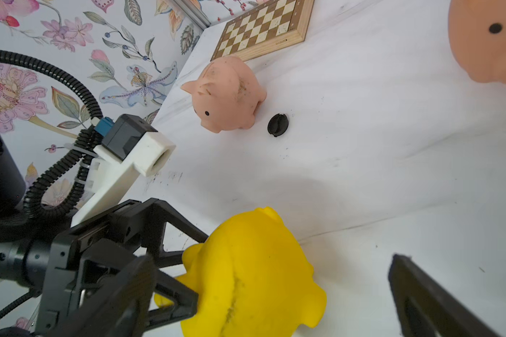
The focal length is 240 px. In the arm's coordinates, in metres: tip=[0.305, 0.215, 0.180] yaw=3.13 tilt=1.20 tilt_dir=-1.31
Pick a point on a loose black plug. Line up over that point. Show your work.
Loose black plug: at (277, 124)
Going straight down, the gripper lands at: (385, 306)
Gap right in the image ≈ -0.096 m
Gap up in the image ≈ 0.220 m
Image right, in the arm's axes = (cos(yaw), sin(yaw)) = (cos(3.13), sin(3.13)) = (-1.000, 0.012)
Image up, in the arm's axes = (-sin(yaw), cos(yaw)) = (-0.012, -1.000)
Move = gap right * image right + gap up * image up = -0.096 * (-1.000, 0.012) + 0.220 * (-0.012, -1.000) = (0.093, -0.221) m
Target = tip + move = (0.305, 0.215) + (0.093, -0.221) = (0.398, -0.006) m
Distance to move = sqrt(0.093^2 + (-0.221)^2) = 0.240 m
Already lined up (within 0.02 m)? 0.240 >= 0.02, so no
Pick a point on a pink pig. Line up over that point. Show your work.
Pink pig: at (227, 94)
Going straight down, the gripper lands at: (385, 306)
Gap right in the image ≈ -0.137 m
Gap up in the image ≈ 0.246 m
Image right, in the arm's axes = (cos(yaw), sin(yaw)) = (cos(3.13), sin(3.13)) = (-1.000, 0.012)
Image up, in the arm's axes = (-sin(yaw), cos(yaw)) = (-0.012, -1.000)
Move = gap right * image right + gap up * image up = -0.137 * (-1.000, 0.012) + 0.246 * (-0.012, -1.000) = (0.134, -0.248) m
Target = tip + move = (0.305, 0.215) + (0.134, -0.248) = (0.439, -0.033) m
Distance to move = sqrt(0.134^2 + (-0.248)^2) = 0.282 m
Already lined up (within 0.02 m)? 0.282 >= 0.02, so no
